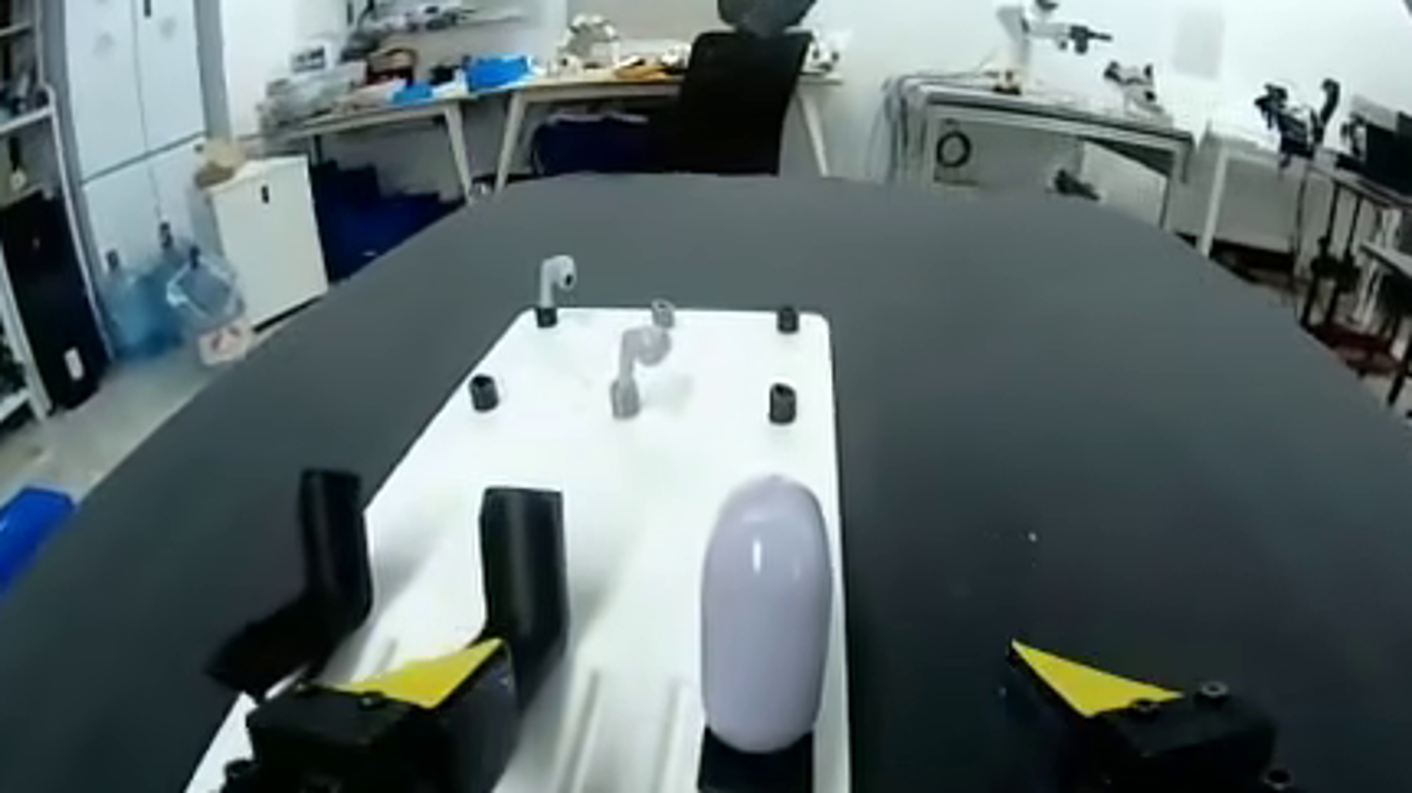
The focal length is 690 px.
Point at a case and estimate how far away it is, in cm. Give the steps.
Position in the image: (771, 601)
Edges: (699, 616), (830, 616)
Size in the image = 830 - 699 = 131 px
Physical size ≈ 2.3 cm
Distance = focal length * physical size / size in the image = 690 * 2.3 / 131 = 12.1 cm
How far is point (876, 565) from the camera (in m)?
0.206
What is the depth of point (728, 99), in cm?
192.8
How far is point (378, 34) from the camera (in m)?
2.727
